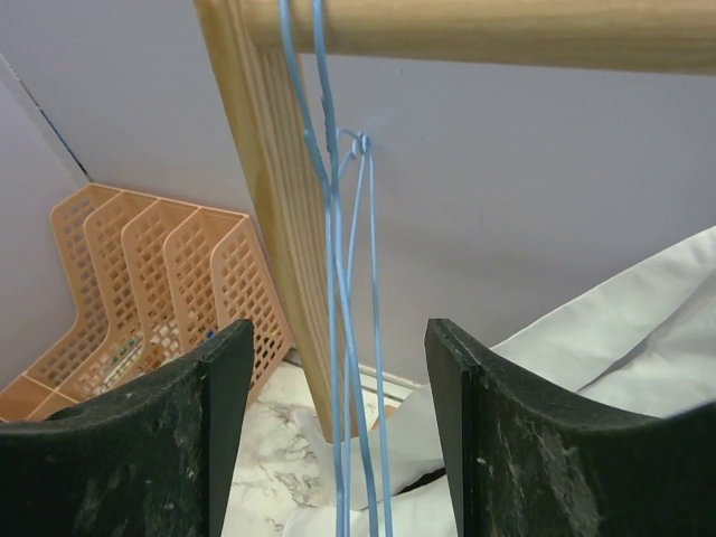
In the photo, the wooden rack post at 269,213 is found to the left of the gripper.
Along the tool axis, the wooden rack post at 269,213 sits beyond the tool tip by 96 millimeters.
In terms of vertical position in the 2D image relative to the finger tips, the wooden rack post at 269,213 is further up.
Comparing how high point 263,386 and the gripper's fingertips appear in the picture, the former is lower.
